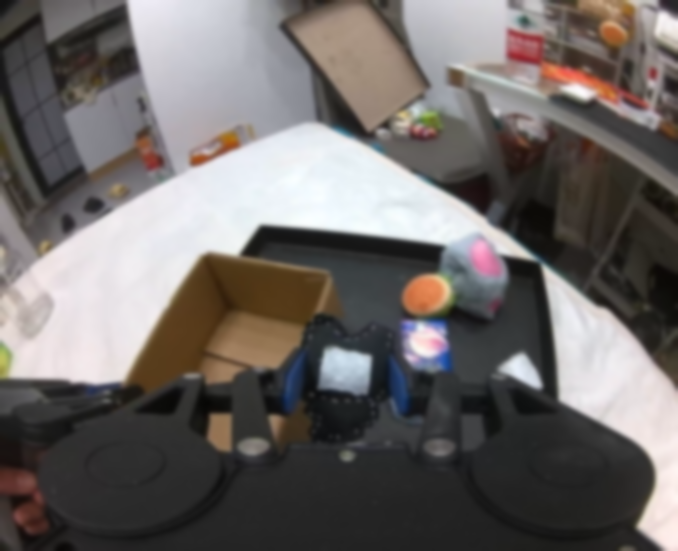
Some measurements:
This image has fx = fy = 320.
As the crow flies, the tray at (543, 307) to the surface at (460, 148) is 56 centimetres.
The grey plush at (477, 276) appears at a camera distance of 32 centimetres.
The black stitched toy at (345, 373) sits 12 centimetres from the camera.
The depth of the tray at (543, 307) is 34 centimetres.
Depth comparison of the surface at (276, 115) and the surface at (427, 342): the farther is the surface at (276, 115).
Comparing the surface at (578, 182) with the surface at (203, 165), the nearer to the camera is the surface at (578, 182).
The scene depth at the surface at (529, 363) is 29 centimetres.
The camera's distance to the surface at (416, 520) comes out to 4 centimetres.
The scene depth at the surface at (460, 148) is 75 centimetres.
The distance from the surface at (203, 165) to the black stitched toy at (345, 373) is 80 centimetres.
